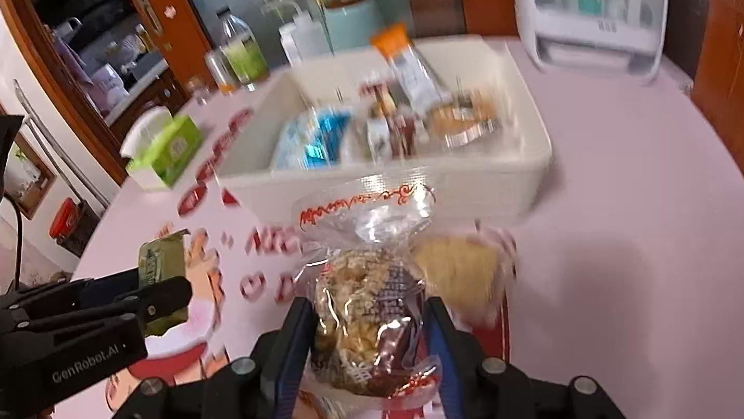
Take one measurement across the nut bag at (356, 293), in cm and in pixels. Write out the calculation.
True span ≈ 4.6 cm
Edge pixels: (303, 295), (424, 291)
Span in the image = √((424 − 303)² + (295 − 291)²) = 121 px
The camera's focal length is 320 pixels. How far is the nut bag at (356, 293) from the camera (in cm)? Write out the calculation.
Distance = focal length × true span ÷ span in the image = 320 × 4.6 ÷ 121 = 12.2 cm
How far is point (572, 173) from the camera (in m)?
0.295
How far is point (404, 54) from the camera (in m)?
0.355
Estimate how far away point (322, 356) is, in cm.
10.8
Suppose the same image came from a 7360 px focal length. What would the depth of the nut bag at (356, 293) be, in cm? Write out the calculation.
Distance = focal length × true span ÷ span in the image = 7360 × 4.6 ÷ 121 = 279.8 cm
